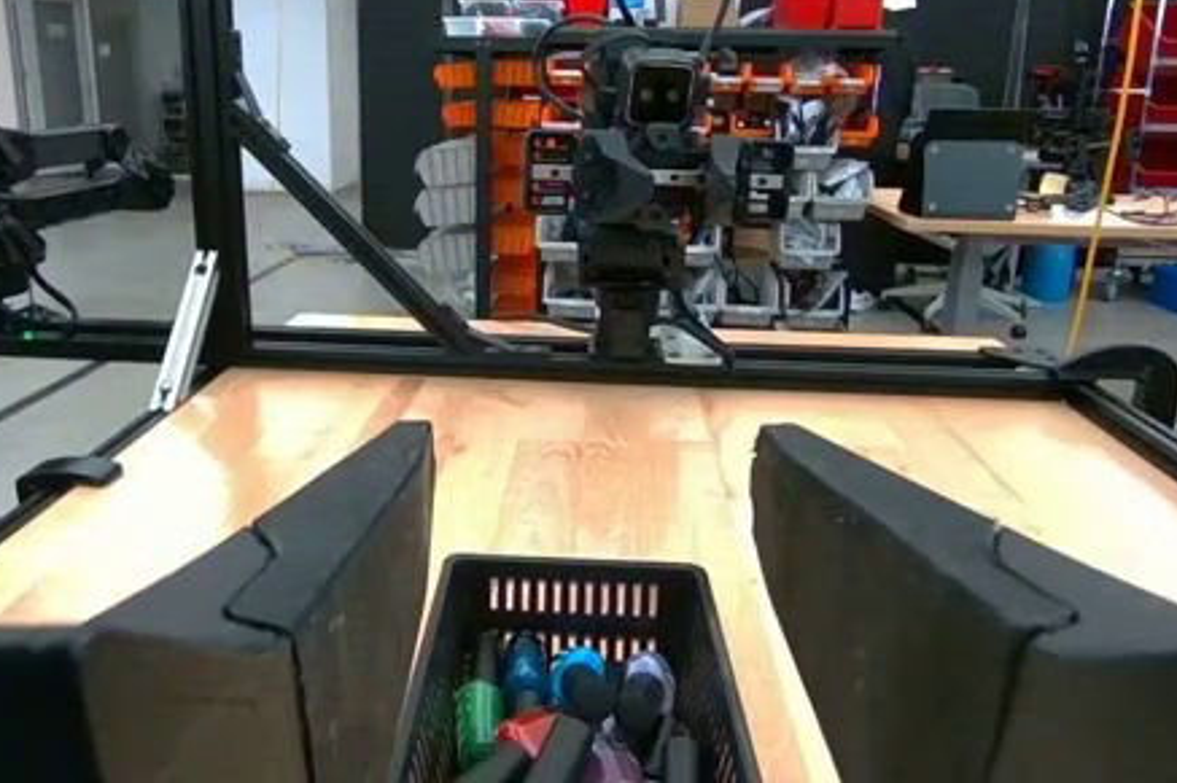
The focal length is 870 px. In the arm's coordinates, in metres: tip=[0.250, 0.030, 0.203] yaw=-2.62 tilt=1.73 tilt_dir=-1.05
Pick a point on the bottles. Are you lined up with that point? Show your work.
Bottles: pixel (550, 690)
Spot straight below the gripper: below the image
Offset right in the image ≈ 0.012 m
Offset up in the image ≈ 0.214 m
Image right, in the arm's axes = (cos(yaw), sin(yaw)) = (cos(-2.62), sin(-2.62)) = (-0.867, -0.498)
Image up, in the arm's axes = (-sin(yaw), cos(yaw)) = (0.498, -0.867)
Move = offset right × image right + offset up × image up = 0.012 × (-0.867, -0.498) + 0.214 × (0.498, -0.867) = (0.096, -0.192) m
Goal = tip + move = (0.250, 0.030) + (0.096, -0.192) = (0.346, -0.162) m
Length of the move = √(0.096² + (-0.192)²) = 0.215 m
Lined up (within 0.02 m)? 0.215 ≥ 0.02, so no
